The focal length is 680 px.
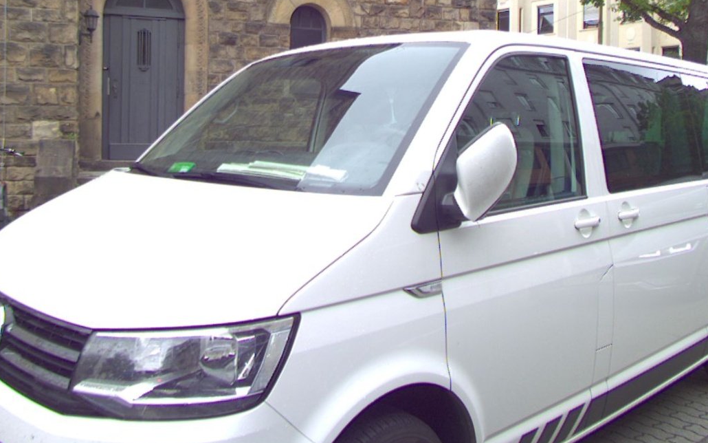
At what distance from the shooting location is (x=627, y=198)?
10.1 ft

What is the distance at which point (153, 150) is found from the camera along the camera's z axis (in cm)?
319

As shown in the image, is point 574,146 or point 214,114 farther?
point 214,114

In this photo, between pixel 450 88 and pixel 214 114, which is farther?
pixel 214 114

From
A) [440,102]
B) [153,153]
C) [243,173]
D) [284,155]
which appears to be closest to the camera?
[440,102]

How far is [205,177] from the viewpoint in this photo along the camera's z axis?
7.99ft

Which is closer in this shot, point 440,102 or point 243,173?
point 440,102

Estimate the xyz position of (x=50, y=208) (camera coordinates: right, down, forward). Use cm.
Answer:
(-116, -5, 253)

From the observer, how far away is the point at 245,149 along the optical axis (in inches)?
127

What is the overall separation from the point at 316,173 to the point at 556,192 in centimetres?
122

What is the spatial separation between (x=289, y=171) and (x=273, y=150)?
2.14ft

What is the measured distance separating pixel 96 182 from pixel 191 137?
2.32 feet

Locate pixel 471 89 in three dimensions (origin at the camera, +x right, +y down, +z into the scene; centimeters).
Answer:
(42, -46, 245)

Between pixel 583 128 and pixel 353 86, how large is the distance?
1.49 m

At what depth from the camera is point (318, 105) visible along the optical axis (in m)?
4.01

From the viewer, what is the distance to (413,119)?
7.39ft

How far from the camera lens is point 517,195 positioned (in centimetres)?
302

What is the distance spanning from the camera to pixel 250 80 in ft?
11.5

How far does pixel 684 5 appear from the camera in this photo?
3249 centimetres

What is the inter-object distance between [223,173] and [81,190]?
694 mm

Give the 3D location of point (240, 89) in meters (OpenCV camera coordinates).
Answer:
(-0.59, -0.66, 3.45)

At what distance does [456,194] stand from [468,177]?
0.30 feet

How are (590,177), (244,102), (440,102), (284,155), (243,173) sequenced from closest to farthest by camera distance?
(440,102), (243,173), (284,155), (590,177), (244,102)
